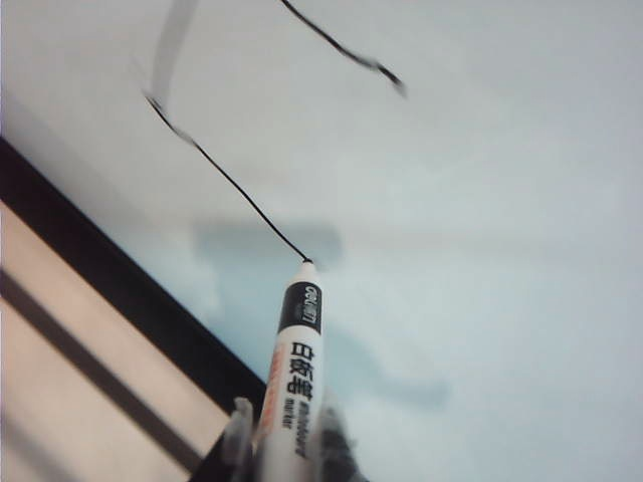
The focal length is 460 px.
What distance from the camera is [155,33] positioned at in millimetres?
311

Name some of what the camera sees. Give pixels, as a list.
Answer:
- pen (296, 373)

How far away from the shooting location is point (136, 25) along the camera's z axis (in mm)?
309

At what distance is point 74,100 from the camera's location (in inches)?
12.15

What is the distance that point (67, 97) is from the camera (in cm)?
30.9

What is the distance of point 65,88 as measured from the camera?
1.014ft

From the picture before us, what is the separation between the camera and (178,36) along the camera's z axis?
312mm

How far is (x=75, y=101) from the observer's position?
30.8cm

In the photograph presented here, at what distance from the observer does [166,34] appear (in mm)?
311
